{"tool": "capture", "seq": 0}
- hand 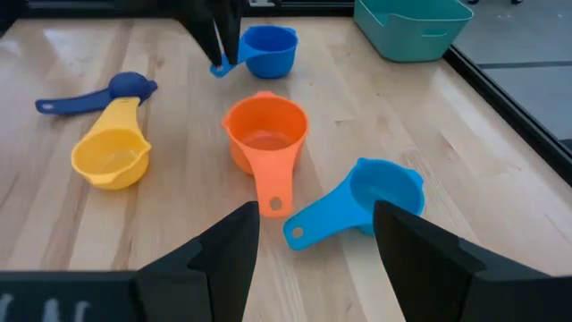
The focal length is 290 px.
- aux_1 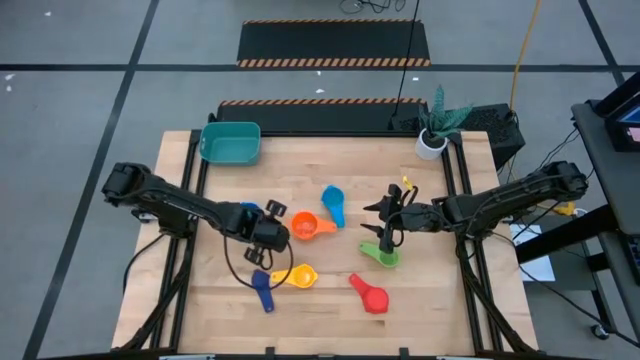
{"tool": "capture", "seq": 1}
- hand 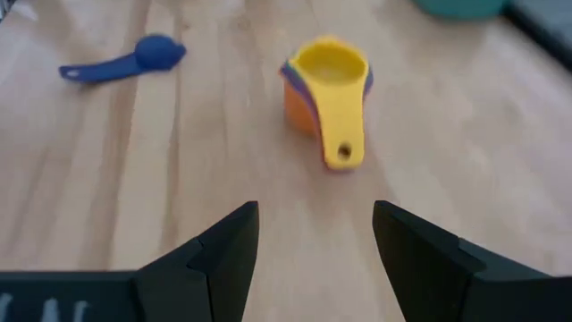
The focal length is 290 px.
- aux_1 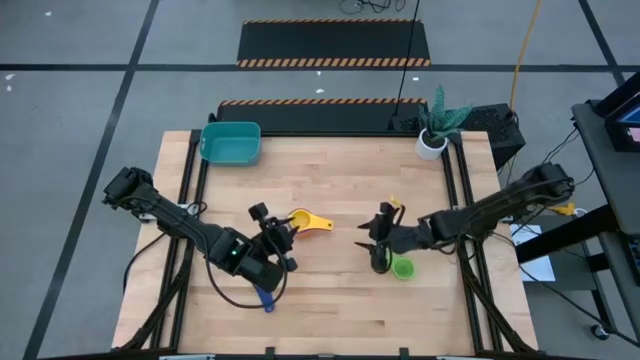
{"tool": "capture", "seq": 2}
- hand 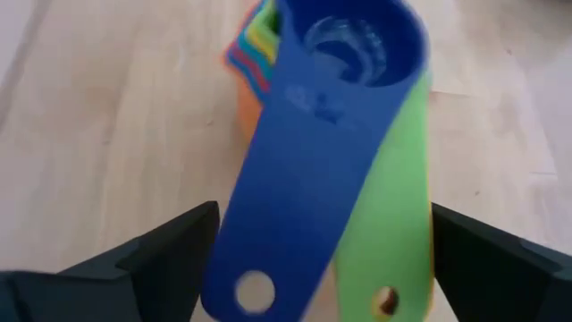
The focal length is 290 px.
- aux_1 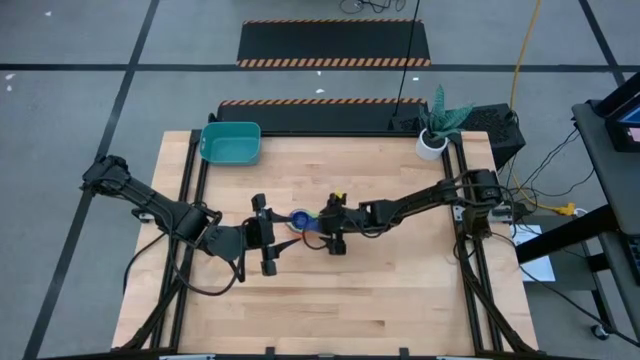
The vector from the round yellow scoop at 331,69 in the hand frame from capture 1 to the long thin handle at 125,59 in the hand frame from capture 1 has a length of 24 cm.
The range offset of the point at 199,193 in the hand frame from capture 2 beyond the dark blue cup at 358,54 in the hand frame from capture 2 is 4 cm.
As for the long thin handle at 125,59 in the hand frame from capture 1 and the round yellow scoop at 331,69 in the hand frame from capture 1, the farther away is the long thin handle.
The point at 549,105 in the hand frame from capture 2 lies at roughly 22 cm from the camera.
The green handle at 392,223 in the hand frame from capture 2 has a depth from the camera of 8 cm.
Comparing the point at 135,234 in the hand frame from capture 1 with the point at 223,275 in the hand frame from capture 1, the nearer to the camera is the point at 223,275 in the hand frame from capture 1.
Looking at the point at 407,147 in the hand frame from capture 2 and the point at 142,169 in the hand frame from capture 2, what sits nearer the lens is the point at 407,147 in the hand frame from capture 2.
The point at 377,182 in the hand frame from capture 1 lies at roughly 26 cm from the camera.
